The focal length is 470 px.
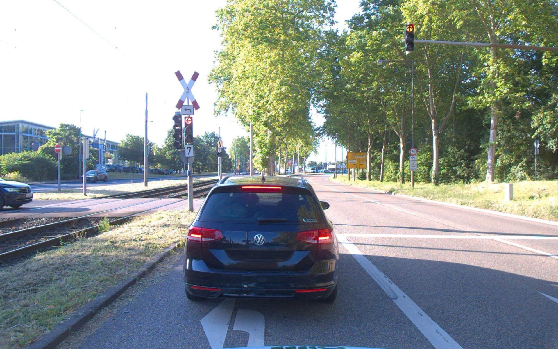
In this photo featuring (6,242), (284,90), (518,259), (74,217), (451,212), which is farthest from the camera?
(284,90)

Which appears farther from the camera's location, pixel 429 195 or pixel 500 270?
pixel 429 195

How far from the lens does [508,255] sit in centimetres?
912

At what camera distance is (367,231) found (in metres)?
12.4

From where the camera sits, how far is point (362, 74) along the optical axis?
4830 cm

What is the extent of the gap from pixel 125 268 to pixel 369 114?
67.2 m

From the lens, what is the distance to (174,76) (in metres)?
17.4

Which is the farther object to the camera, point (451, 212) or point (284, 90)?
point (284, 90)

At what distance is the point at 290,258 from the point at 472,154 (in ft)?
168

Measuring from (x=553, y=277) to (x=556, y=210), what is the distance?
9.83m

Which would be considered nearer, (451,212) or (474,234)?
(474,234)

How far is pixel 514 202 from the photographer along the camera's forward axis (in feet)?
67.7

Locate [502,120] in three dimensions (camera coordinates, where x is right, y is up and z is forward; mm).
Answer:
(14963, 3310, 32074)

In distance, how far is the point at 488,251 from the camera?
9.51 metres

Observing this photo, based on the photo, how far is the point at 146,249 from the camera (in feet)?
27.1

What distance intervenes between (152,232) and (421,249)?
5.85 m

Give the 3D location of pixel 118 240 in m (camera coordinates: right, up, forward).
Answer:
(-3.32, -1.32, 9.44)

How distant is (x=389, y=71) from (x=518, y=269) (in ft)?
145

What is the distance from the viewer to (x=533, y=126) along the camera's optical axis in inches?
1131

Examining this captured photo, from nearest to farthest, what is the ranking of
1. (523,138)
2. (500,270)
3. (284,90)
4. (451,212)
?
(500,270) → (451,212) → (284,90) → (523,138)

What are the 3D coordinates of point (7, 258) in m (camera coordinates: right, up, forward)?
(-4.88, -1.46, 8.30)

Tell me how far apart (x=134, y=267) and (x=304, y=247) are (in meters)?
3.30

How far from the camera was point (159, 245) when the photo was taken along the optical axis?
8732 millimetres
